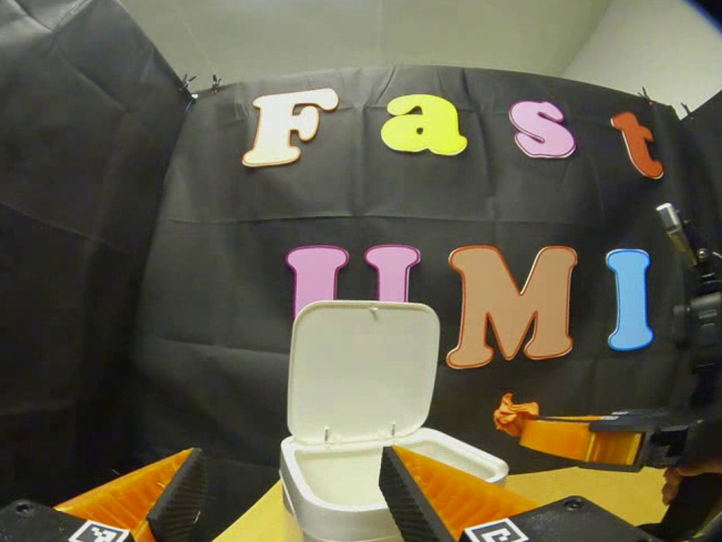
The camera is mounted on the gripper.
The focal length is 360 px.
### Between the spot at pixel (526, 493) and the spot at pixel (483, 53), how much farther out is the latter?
0.887 m

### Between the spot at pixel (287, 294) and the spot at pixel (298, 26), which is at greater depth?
The spot at pixel (298, 26)

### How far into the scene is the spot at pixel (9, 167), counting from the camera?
0.319 m

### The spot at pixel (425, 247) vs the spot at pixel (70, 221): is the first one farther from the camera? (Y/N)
Y

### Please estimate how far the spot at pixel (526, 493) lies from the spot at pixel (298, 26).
2.165 m

